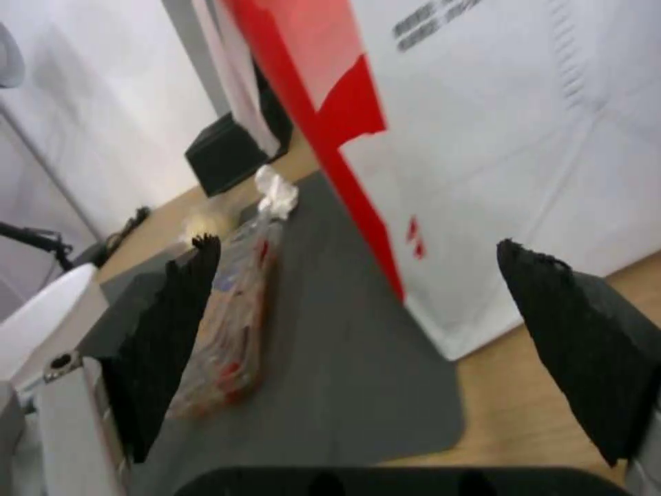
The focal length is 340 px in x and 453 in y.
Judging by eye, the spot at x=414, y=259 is 21.1 centimeters from the camera.
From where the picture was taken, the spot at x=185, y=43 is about 79.1 centimeters away.
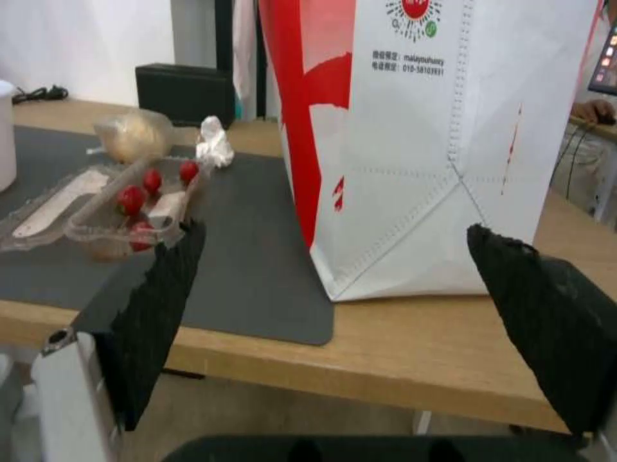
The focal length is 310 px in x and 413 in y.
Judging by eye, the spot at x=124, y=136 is 49.7 centimeters from the camera.
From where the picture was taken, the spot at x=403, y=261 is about 28.8 centimeters away.
